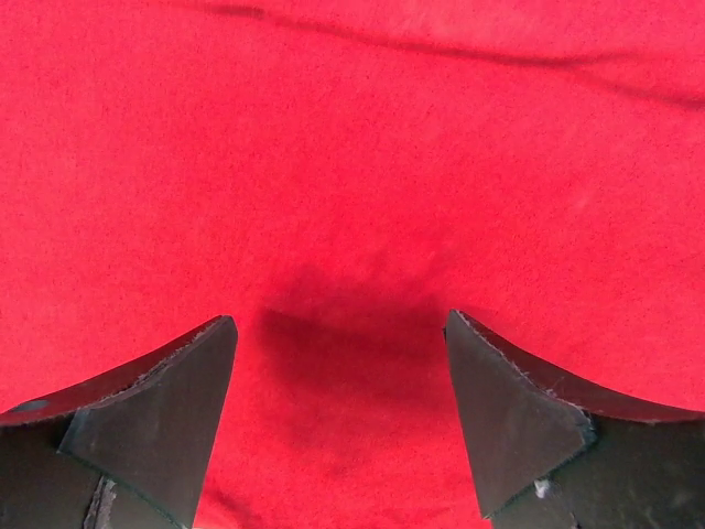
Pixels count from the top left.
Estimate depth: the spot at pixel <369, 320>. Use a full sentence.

The spot at pixel <369, 320> has a depth from the camera of 6.5 inches.

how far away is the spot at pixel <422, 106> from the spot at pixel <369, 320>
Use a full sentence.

The direct distance between the spot at pixel <369, 320> and the spot at pixel <422, 106> works out to 3.1 inches.

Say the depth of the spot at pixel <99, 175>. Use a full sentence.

Measured from the camera, the spot at pixel <99, 175> is 6.5 inches away.

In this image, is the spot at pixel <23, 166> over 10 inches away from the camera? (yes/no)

no

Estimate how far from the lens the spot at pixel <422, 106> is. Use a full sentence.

The depth at the spot at pixel <422, 106> is 6.0 inches.

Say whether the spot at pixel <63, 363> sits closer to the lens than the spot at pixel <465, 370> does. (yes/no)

no

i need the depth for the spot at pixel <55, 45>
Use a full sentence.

The distance between the lens and the spot at pixel <55, 45> is 6.3 inches.

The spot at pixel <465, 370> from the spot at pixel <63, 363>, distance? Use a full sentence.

distance from the spot at pixel <465, 370> to the spot at pixel <63, 363> is roughly 6.5 inches

